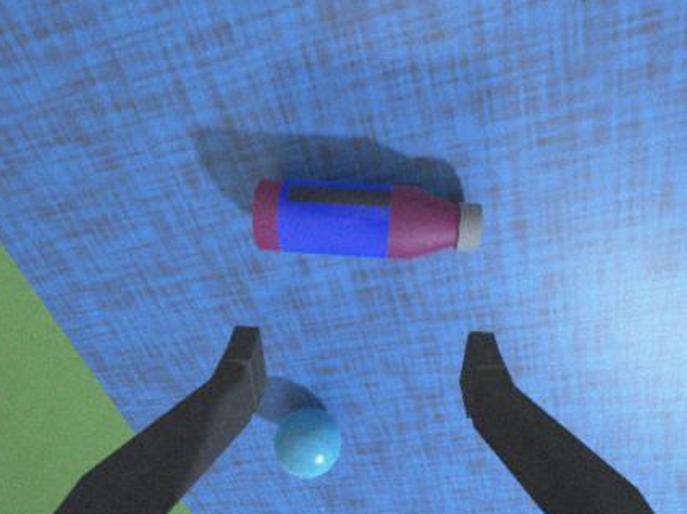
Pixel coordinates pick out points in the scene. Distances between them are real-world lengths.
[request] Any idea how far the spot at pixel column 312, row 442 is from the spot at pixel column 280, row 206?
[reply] about 199 millimeters
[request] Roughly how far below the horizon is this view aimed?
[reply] about 61 degrees
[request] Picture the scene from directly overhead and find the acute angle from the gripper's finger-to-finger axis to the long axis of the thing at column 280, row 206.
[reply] about 0 degrees
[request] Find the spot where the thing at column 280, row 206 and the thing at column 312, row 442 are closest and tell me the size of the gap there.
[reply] about 154 millimeters
